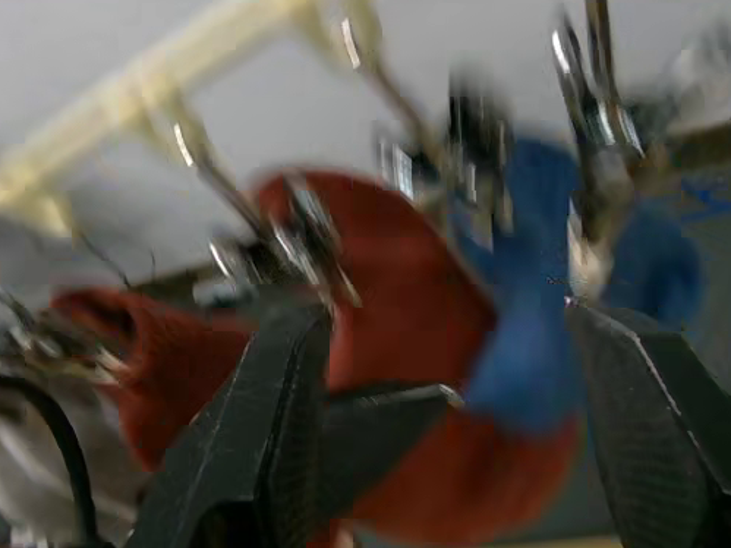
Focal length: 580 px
> Compare the depth of the surface at x=595, y=393 and the surface at x=280, y=526. Which is farther?
the surface at x=595, y=393
> Give me the depth of the surface at x=305, y=367.
8.0 centimeters
> What is the depth value of the surface at x=273, y=446?
6.6 centimeters
> dist the surface at x=273, y=446 to the surface at x=620, y=484?
5.0 centimeters
> distance camera the surface at x=245, y=435
6.7 centimeters
> Not the pixel distance, the real one: how far is the surface at x=595, y=393 from the surface at x=314, y=339?
4.5 centimeters
> Are the camera and the surface at x=620, y=484 separated by more than 13 centimeters? (yes/no)
no
> Determine the distance from the surface at x=305, y=367 to the surface at x=280, y=526.
2.1 centimeters
